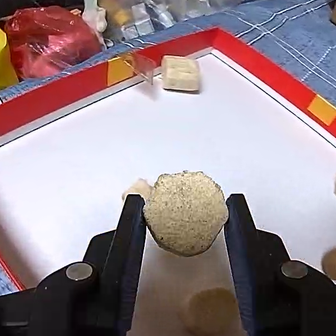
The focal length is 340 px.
width (the speckled beige cake at (186, 221)):
2.7cm.
depth at the speckled beige cake at (186, 221):
10.8cm.
